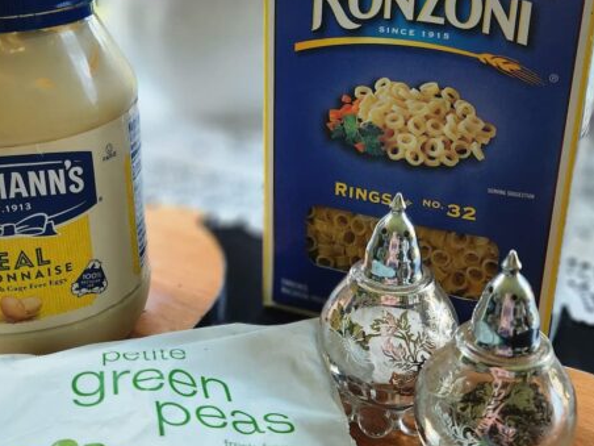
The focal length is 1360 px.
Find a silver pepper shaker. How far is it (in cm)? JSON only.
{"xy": [497, 411], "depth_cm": 51.1}
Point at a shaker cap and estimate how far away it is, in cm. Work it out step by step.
Pixel: (507, 313)
Opposite edges: (505, 357), (510, 251)
Span in the image = √((510 - 505)² + (357 - 251)²) = 106 px
True span ≈ 3.9 cm
Distance = focal length × true span / span in the image = 1360 × 3.9 / 106 = 50.0 cm
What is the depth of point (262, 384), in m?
0.559
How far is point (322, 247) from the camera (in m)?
0.653
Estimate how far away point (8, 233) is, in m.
0.567
